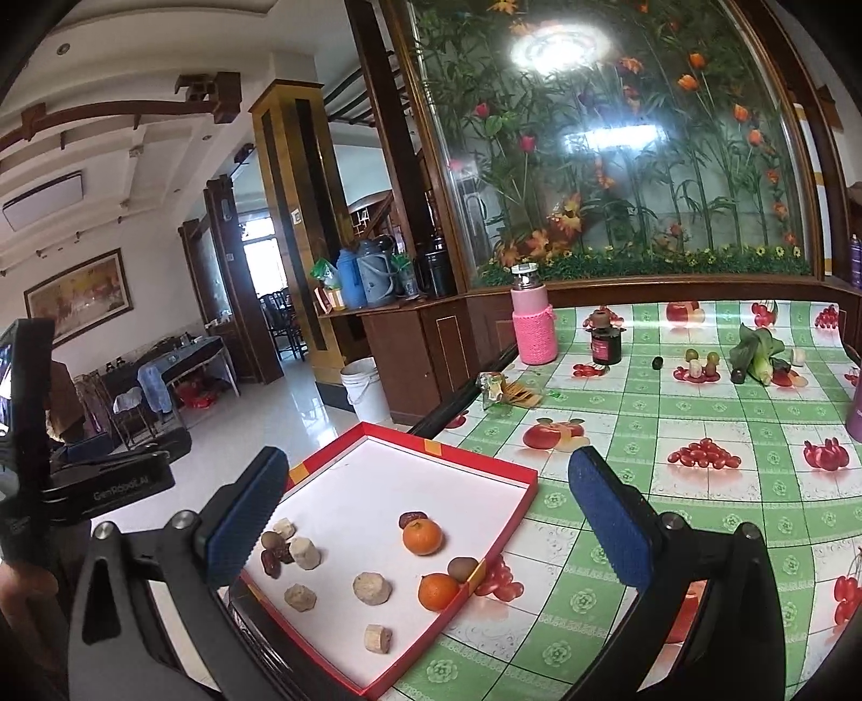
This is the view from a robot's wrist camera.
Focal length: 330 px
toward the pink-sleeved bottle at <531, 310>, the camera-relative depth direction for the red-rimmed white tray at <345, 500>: farther
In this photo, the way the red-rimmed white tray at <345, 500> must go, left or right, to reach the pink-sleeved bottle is right.
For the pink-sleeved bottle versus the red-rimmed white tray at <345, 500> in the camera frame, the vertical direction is up.
